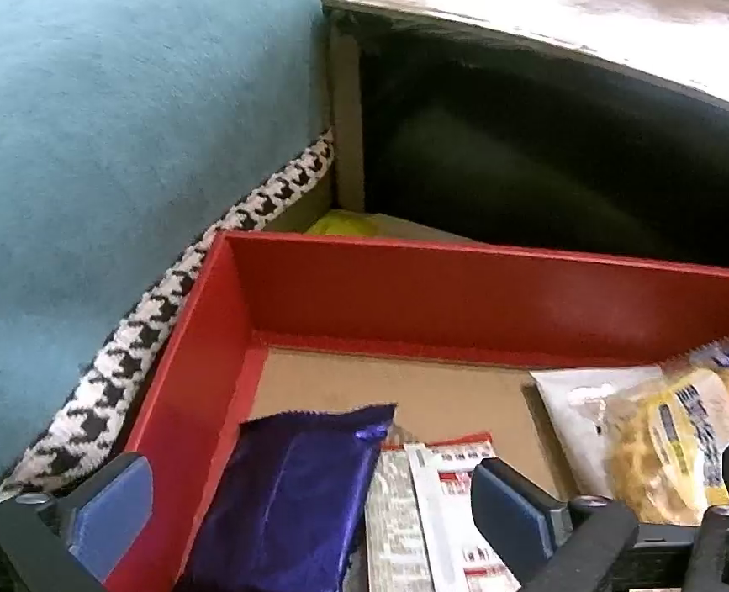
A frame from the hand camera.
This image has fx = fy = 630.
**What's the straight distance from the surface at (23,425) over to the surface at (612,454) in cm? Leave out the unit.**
21.6

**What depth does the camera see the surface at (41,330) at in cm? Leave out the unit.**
20.1

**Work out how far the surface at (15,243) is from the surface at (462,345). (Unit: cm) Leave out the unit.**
21.1

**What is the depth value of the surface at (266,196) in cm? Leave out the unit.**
31.7

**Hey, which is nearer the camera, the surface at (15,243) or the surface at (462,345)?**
surface at (15,243)

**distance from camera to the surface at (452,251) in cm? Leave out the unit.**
27.6

